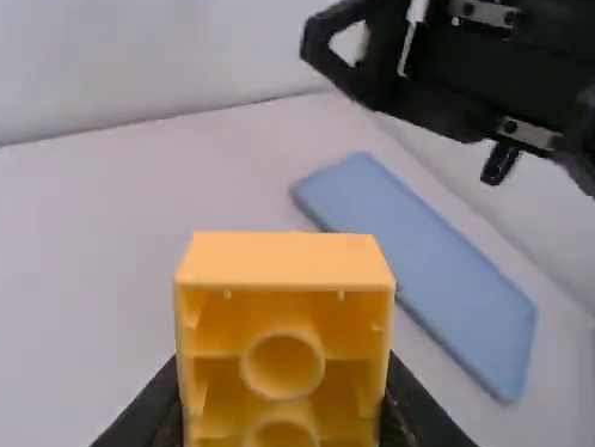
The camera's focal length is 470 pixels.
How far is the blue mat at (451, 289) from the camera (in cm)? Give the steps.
True size ~ 38.9 cm
Opposite edges: (327, 167), (528, 365)
Apparent size = sqrt((528 - 327)**2 + (365 - 167)**2) = 282 px
Distance = focal length * true size / apparent size = 470 * 38.9 / 282 = 64.8 cm
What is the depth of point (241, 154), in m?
0.633
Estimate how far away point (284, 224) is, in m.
0.573
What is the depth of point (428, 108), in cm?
22.6
